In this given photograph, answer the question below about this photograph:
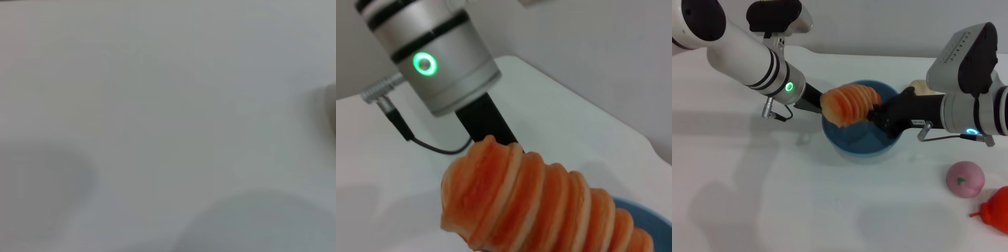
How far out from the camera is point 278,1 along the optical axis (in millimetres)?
395

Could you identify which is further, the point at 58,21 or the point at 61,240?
the point at 58,21

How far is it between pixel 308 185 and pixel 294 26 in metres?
0.124

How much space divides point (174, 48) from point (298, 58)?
9.1cm

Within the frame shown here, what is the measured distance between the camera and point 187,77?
0.332 metres

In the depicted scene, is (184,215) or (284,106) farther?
(284,106)

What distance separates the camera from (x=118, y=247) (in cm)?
26.3

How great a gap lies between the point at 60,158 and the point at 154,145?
54mm

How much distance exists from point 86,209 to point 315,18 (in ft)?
0.761

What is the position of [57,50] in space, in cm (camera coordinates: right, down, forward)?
(-6.3, -4.3, 30.8)

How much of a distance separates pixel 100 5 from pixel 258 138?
0.417 feet

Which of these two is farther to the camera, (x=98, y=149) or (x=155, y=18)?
(x=155, y=18)

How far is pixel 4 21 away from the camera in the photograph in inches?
12.04

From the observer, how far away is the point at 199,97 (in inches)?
12.90

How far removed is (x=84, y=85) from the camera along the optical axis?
0.303m

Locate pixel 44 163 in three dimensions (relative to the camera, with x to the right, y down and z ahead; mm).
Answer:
(-63, 19, 271)

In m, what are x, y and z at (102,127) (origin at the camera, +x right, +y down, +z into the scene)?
(-0.036, 0.001, 0.294)

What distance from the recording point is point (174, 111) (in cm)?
31.6

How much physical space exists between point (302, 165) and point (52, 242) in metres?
0.160

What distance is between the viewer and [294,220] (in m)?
0.307

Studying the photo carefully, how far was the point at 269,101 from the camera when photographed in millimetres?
345
